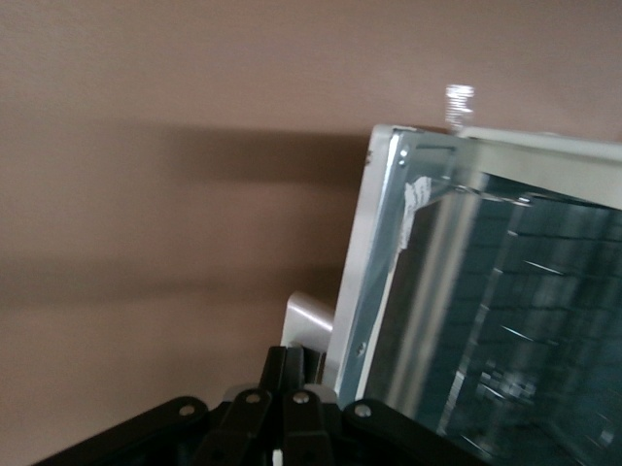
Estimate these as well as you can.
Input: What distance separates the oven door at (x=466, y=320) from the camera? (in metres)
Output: 0.269
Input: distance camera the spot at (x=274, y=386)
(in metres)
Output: 0.117
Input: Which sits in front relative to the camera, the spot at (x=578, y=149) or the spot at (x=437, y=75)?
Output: spot at (x=578, y=149)
